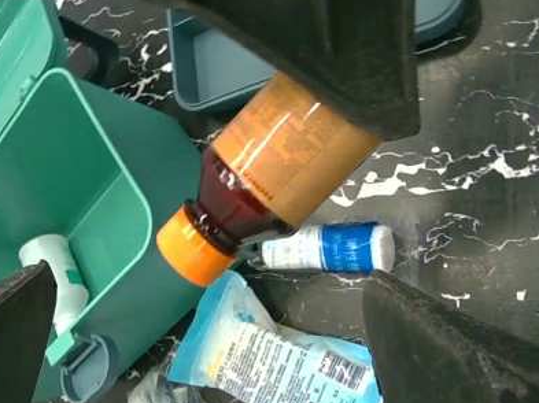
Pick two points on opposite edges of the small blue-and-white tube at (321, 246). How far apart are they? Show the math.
Real size ~ 2.8 cm
Edge pixels: (321, 226), (321, 270)
Size in the image = 270 - 226 = 44 px
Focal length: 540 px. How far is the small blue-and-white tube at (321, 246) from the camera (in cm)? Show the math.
Depth = focal length * real size / size in the image = 540 * 2.8 / 44 = 34.4 cm
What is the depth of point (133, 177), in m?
0.307
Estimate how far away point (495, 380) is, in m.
0.079
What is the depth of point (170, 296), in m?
0.370
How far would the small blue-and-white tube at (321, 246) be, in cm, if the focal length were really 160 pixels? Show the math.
Depth = focal length * real size / size in the image = 160 * 2.8 / 44 = 10.2 cm
